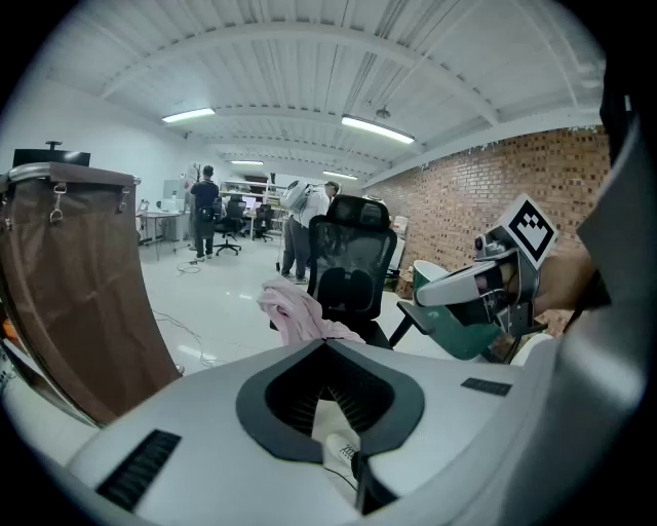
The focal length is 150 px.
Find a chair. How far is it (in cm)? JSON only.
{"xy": [353, 257], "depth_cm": 84.3}
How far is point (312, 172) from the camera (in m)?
4.793
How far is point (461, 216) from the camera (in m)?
1.806
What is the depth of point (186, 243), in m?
2.797
